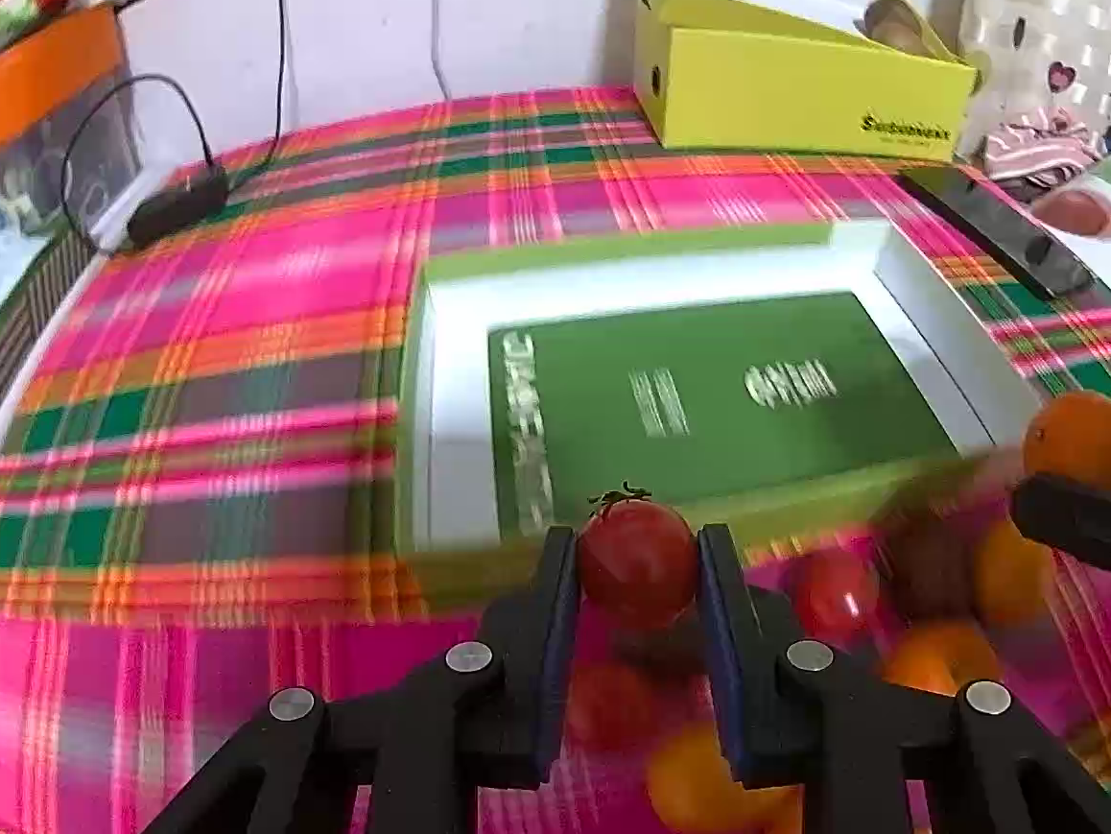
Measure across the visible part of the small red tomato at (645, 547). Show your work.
True size ≈ 2.4 cm
Edge pixels: (605, 608), (671, 509)
Size in pixels = sqrt((671 - 605)^2 + (608 - 509)^2) = 119 px
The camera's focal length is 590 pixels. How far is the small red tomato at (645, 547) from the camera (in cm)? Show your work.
Distance = focal length * true size / size in pixels = 590 * 2.4 / 119 = 11.9 cm
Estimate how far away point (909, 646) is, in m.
0.153
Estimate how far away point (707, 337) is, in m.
0.272
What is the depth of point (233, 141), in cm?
50.1
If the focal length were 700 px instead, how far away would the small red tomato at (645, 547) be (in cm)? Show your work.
Distance = focal length * true size / size in pixels = 700 * 2.4 / 119 = 14.1 cm
